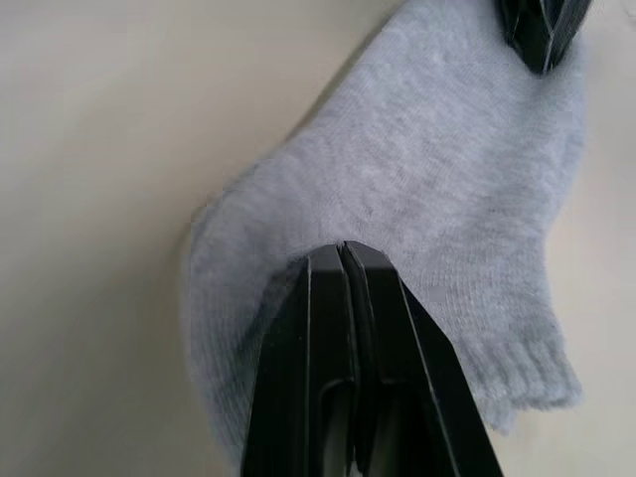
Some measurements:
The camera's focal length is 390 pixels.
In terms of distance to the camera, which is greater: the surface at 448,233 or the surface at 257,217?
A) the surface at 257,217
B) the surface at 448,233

B) the surface at 448,233

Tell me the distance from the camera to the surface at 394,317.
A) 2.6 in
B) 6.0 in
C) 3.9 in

A) 2.6 in

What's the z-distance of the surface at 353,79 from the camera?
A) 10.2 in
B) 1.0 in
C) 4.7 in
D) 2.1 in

C) 4.7 in

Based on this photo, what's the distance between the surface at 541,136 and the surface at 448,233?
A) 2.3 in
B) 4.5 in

A) 2.3 in

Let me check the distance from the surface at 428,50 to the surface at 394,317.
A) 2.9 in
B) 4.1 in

B) 4.1 in

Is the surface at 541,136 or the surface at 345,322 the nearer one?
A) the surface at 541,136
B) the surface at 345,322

B) the surface at 345,322

